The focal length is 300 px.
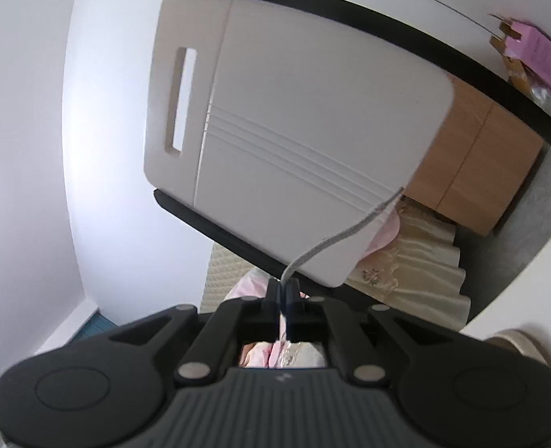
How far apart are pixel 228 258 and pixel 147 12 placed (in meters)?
1.480

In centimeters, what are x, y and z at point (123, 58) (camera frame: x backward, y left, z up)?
(-136.1, 89.2, 94.9)

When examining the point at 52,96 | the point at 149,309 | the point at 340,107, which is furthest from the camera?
the point at 149,309

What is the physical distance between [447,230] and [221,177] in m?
0.918

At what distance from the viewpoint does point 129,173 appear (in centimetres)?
177.5

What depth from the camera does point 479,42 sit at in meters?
0.846

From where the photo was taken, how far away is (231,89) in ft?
0.987

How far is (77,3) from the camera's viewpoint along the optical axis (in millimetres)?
1207

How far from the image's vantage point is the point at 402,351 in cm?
6.2

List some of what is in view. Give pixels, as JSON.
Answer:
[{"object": "shoelace", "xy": [340, 233]}]

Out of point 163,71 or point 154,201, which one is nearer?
point 163,71

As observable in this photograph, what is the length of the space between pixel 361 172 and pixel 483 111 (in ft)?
2.258

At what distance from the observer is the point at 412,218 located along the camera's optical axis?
996 millimetres

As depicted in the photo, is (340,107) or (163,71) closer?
(340,107)

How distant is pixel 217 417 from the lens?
44 mm

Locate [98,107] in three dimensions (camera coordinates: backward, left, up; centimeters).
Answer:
(-158.0, 116.2, 75.2)

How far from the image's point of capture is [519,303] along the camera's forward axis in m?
0.237

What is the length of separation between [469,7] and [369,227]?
1.082m
